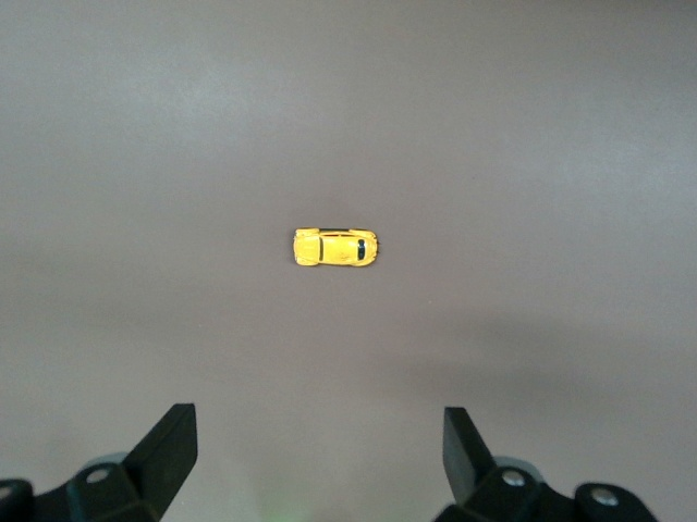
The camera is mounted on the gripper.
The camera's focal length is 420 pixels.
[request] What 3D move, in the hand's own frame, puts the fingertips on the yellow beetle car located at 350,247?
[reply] Right: 13 millimetres, up: 37 millimetres, forward: 363 millimetres
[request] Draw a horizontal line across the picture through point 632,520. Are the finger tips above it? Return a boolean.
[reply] True
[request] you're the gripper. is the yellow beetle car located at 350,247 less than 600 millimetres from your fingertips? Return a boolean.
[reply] True
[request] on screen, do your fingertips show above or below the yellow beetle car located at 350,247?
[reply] Below
